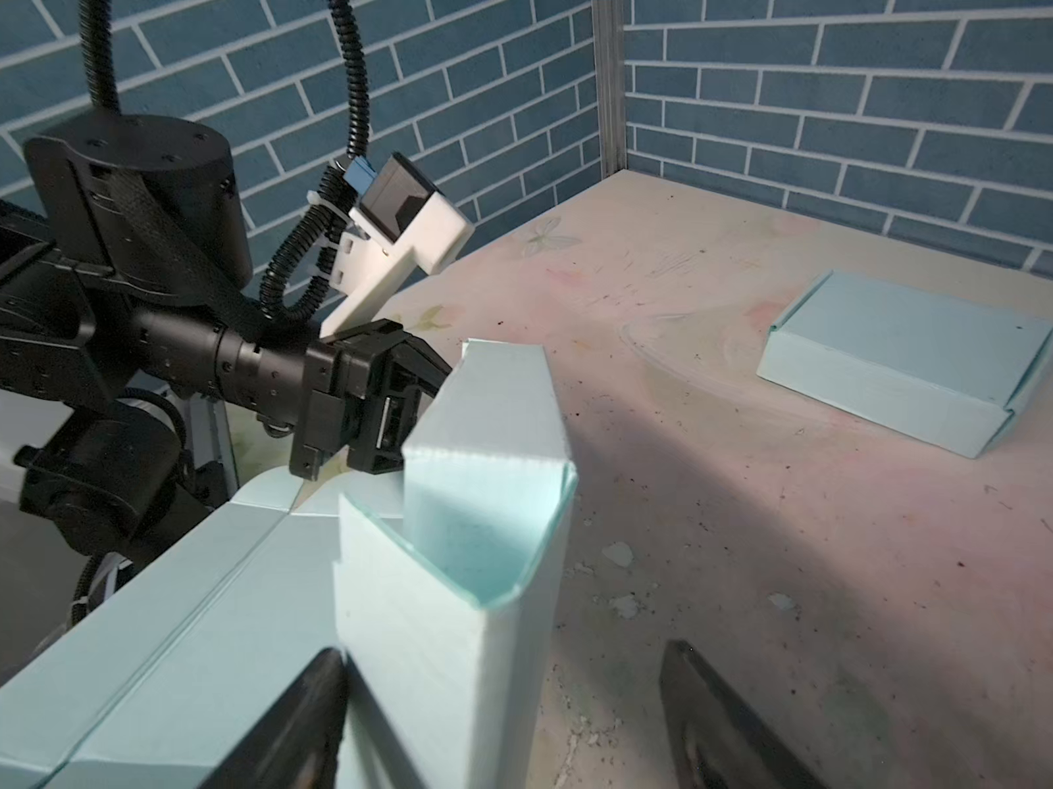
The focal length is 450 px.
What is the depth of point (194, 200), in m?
0.186
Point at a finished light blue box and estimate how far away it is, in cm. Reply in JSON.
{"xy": [936, 365], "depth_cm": 31.7}
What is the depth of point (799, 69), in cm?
51.7
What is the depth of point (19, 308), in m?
0.202
